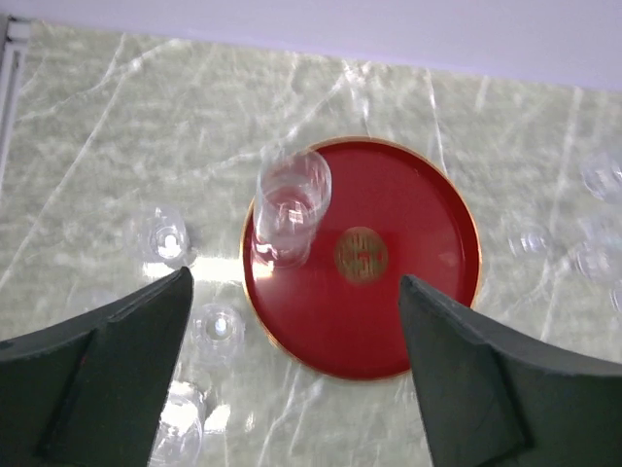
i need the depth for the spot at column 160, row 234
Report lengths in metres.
It's about 0.463 m away.
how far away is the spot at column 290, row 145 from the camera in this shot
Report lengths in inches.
That's 19.8 in.
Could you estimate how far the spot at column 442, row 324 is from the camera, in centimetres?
Approximately 9.9 cm.
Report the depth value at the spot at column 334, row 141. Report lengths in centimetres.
Depth: 48.6 cm.
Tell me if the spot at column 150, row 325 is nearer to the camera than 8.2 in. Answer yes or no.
yes
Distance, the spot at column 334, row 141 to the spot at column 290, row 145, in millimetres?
Roughly 60 mm.
